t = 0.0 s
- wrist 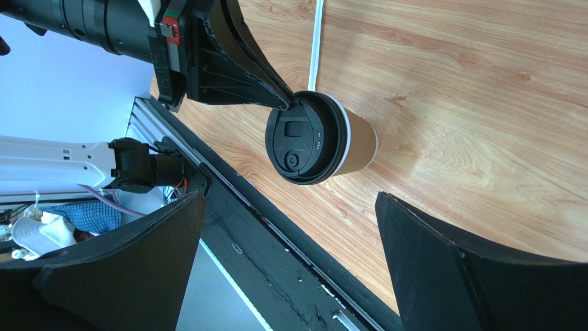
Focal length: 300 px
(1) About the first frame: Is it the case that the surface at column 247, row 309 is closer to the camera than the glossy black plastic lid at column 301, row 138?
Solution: no
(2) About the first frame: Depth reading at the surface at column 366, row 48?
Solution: ~351 mm
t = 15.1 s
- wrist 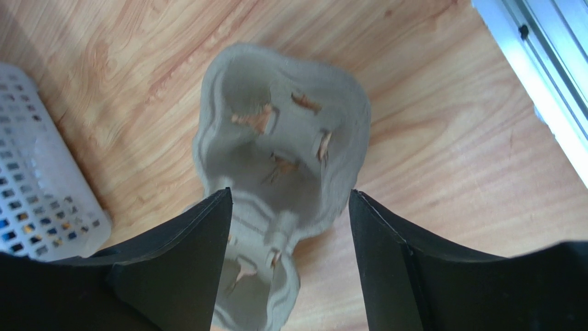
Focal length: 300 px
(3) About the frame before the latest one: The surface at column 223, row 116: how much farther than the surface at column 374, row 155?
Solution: ~194 mm
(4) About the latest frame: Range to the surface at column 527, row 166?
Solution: ~163 mm
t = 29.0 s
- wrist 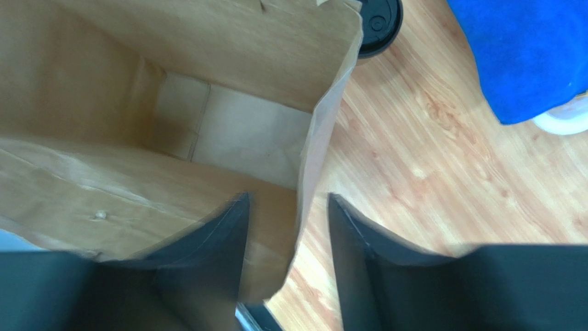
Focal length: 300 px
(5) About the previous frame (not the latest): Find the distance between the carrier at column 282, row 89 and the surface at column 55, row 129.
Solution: ~252 mm
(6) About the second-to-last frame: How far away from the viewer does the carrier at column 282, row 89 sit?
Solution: ~193 mm
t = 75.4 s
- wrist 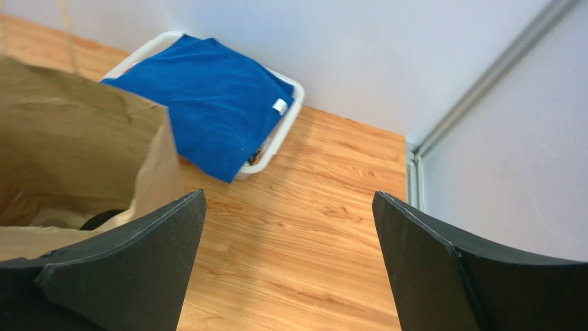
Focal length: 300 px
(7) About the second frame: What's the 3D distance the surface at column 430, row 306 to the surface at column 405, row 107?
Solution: ~137 mm
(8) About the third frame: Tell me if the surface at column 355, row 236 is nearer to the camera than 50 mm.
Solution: no
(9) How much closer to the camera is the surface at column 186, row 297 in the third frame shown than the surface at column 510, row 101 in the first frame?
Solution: 198 mm
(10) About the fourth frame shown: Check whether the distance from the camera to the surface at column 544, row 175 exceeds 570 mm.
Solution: no
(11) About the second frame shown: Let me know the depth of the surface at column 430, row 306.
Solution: ~64 mm
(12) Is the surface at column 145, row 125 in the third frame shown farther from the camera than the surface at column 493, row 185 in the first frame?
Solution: yes
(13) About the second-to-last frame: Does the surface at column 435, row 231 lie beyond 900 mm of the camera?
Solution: no
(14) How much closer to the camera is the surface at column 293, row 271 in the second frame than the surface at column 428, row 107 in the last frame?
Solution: 490 mm
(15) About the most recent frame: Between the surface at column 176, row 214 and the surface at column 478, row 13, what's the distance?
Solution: ~615 mm
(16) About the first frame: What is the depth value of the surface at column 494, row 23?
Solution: ~268 mm
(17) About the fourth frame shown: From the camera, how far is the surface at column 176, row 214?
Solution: ~114 mm
